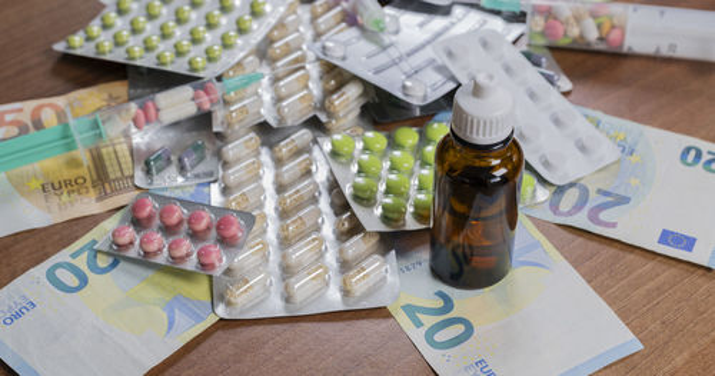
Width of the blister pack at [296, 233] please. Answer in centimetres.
6.1 cm.
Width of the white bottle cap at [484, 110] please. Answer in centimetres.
2.0 cm.
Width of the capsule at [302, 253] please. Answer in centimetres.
0.9 cm.
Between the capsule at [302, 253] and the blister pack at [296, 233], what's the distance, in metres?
0.013 m.
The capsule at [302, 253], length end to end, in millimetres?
19 mm.
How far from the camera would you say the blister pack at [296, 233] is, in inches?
19.4 in.
